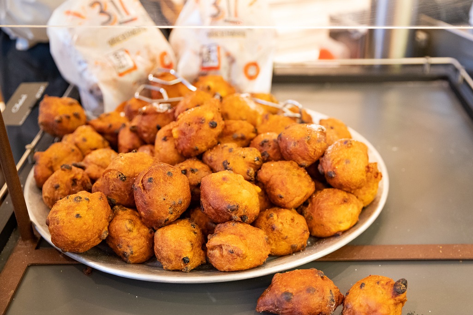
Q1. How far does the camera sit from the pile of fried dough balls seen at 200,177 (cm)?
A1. Approximately 83.3 cm.

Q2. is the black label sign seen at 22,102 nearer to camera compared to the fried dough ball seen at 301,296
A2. Nope.

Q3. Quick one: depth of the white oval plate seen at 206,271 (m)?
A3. Approximately 0.780 m.

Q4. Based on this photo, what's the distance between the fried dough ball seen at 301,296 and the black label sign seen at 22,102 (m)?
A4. Approximately 0.683 m.

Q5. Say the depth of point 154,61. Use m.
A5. Approximately 1.100 m.

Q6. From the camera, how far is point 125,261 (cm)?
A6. Approximately 79.6 cm.

